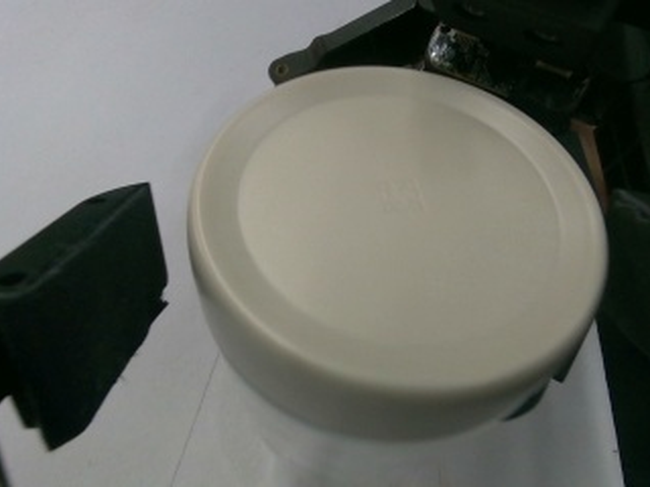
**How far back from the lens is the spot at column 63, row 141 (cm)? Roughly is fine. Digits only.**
30

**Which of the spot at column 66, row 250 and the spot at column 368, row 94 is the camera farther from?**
spot at column 368, row 94

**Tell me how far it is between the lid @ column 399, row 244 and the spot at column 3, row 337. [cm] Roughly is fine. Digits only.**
6

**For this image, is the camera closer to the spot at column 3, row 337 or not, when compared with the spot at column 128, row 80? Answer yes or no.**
yes

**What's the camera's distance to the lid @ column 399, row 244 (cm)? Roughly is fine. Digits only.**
7

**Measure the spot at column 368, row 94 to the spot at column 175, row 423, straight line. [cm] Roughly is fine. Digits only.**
18

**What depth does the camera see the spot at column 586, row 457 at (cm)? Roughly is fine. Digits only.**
20

